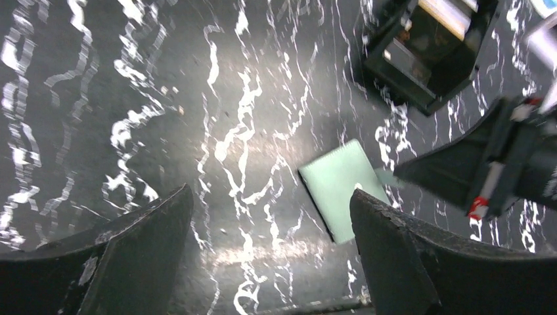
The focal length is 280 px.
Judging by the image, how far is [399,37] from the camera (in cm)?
40.3

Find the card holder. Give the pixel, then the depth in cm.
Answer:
(334, 184), 35.7 cm

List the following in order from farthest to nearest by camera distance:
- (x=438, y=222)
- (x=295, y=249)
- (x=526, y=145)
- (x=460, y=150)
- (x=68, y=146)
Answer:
1. (x=438, y=222)
2. (x=295, y=249)
3. (x=68, y=146)
4. (x=460, y=150)
5. (x=526, y=145)

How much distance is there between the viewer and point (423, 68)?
16.27 inches

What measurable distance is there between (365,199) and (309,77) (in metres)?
0.271

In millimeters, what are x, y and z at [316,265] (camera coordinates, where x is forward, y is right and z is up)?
(343, 53, -127)

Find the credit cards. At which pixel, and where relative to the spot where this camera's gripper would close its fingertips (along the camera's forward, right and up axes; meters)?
(448, 14), offset (0.229, 0.239, 0.215)

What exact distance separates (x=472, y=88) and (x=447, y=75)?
10.3 centimetres

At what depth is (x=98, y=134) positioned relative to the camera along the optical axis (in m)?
0.293

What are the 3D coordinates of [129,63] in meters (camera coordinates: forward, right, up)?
(0.308, -0.158, 0.106)

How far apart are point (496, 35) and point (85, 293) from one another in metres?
0.635

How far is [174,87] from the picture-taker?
319 millimetres

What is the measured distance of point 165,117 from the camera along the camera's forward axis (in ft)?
1.027

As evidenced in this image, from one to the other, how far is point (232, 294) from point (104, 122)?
231 millimetres

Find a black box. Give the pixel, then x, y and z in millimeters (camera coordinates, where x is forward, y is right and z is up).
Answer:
[427,59], at (411, 225, 148)

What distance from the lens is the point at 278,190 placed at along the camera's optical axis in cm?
34.0

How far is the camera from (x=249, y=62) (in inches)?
13.67

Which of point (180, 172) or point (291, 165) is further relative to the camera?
point (291, 165)

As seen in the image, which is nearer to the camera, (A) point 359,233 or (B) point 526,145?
(A) point 359,233

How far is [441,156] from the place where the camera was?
0.261m
